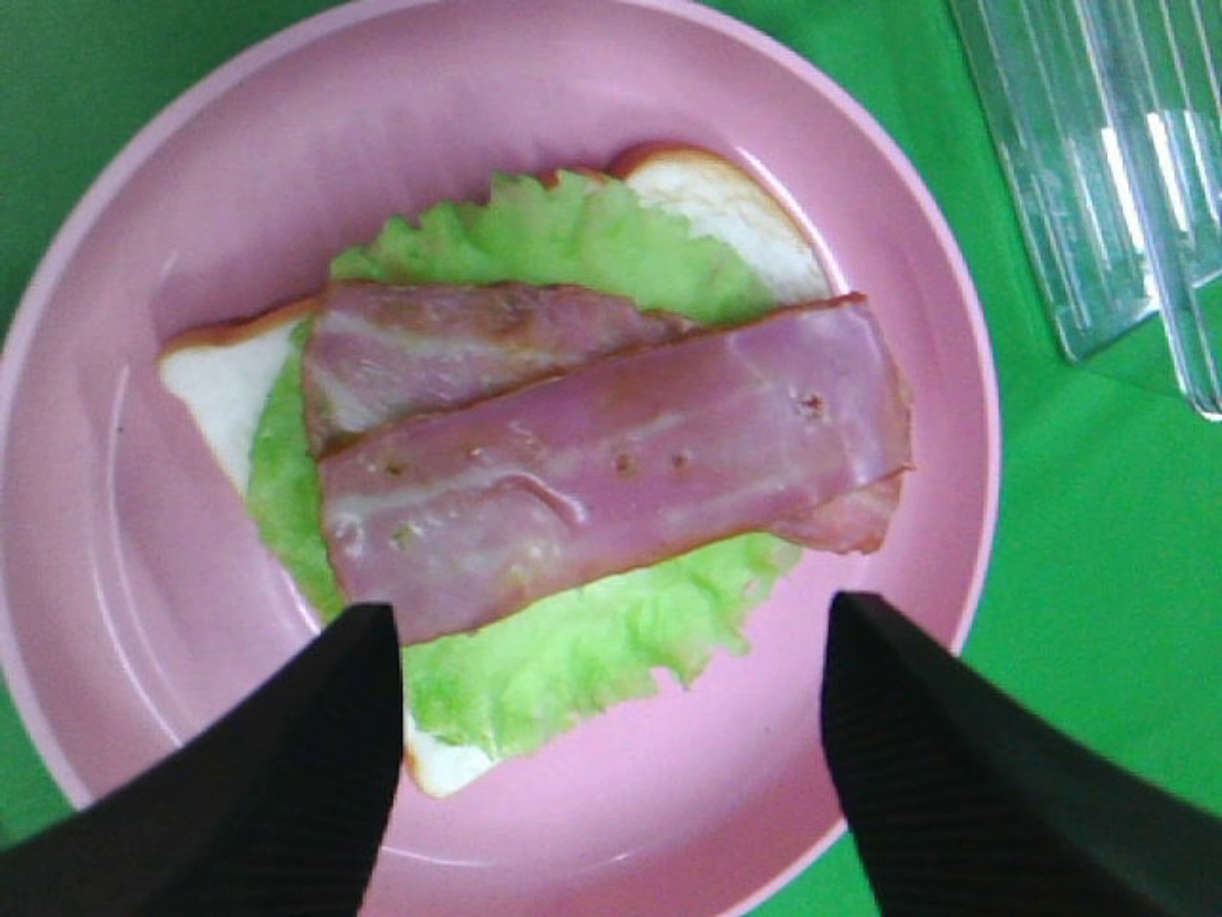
**Question:** Which direction, right or left, would a robot push the lettuce at [516, 682] to get it to the bread slice at [222, 367]?
**Answer:** left

**Question:** For the bread slice at [222, 367] to reach the plate at [146, 606], which vertical direction in the image does it need to move?
**Answer:** down

**Question:** Where the plate at [146, 606] currently is, that's where the lettuce at [516, 682] should go; what's the move in the camera's left/right, up/down and forward/back directions? Answer in inches.
**Answer:** left by 2.8in, then up by 0.7in, then back by 0.4in

**Question:** Does the bacon at [631, 459] measure narrower than 1in?
**Answer:** no

